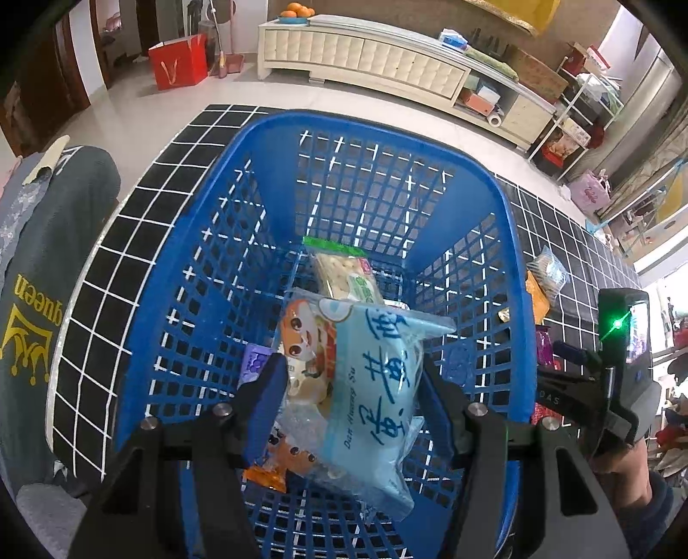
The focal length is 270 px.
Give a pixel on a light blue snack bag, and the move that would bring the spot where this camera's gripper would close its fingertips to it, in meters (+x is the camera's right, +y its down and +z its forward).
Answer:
(369, 387), offset (0.009, 0.004, -0.032)

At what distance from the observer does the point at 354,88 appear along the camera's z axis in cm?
120.5

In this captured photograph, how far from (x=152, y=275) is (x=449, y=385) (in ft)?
0.42

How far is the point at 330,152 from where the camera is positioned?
0.17m

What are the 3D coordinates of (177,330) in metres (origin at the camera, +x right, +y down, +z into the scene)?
(-0.082, 0.020, 0.106)

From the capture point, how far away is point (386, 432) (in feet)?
0.31

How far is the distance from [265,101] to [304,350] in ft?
4.65

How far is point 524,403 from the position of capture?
95mm

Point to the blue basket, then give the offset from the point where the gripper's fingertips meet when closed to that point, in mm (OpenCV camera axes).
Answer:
(275,129), offset (-47, -138, 14)

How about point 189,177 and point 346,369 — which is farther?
point 189,177

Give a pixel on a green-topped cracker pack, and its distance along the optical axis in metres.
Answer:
(344,275), 0.209 metres

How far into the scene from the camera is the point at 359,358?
0.337 ft

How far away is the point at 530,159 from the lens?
1267mm

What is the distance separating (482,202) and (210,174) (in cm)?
17.1

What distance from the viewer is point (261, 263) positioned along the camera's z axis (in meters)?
0.24

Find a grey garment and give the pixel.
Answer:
(38, 301)

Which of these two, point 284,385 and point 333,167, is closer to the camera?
point 284,385

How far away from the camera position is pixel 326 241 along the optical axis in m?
0.23

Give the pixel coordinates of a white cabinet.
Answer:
[365, 52]

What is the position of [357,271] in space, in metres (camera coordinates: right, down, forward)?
(0.007, -0.013, 0.215)

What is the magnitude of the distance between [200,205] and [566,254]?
50.2 centimetres
